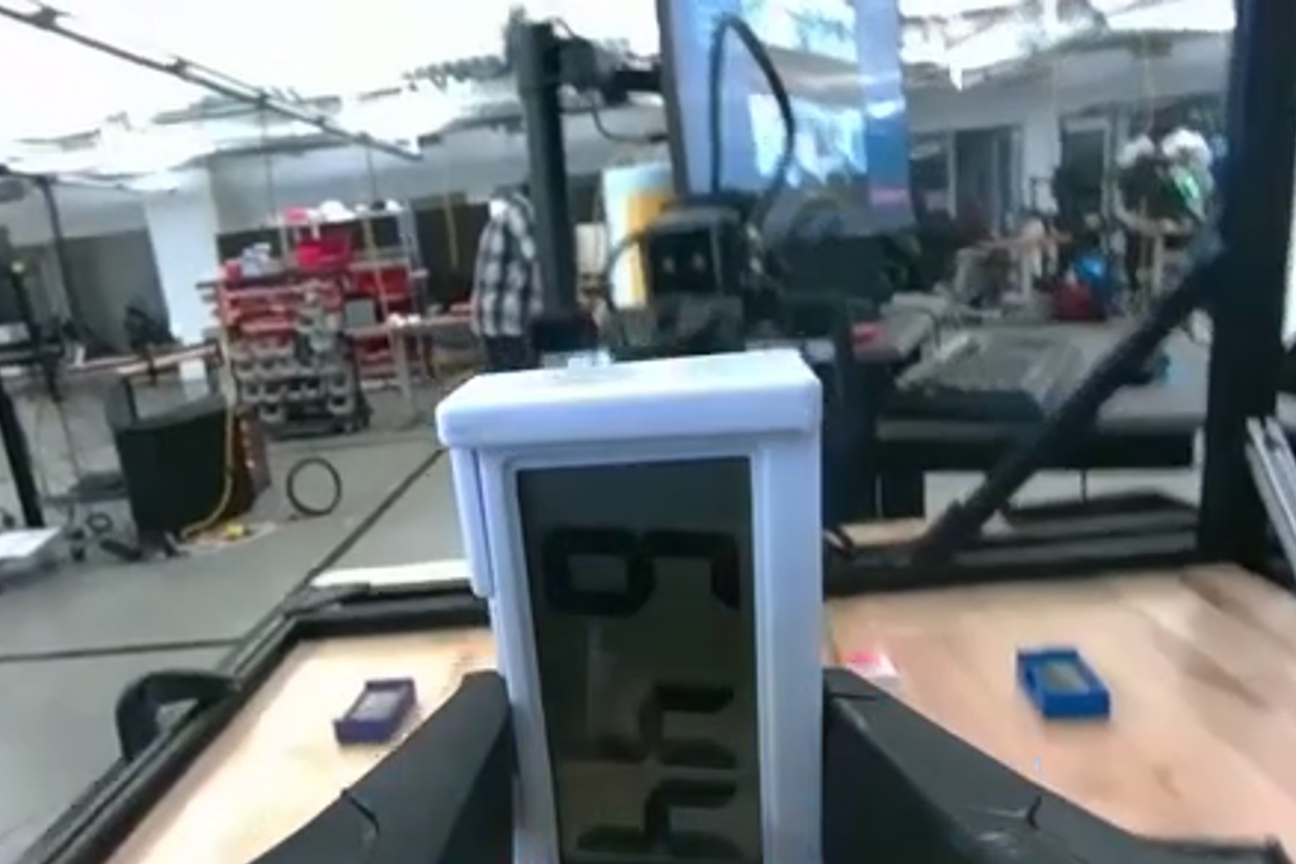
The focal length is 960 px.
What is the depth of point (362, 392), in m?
5.169
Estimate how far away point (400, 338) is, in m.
5.115
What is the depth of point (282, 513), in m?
4.473
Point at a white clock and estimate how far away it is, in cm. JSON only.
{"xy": [637, 463], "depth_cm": 9.1}
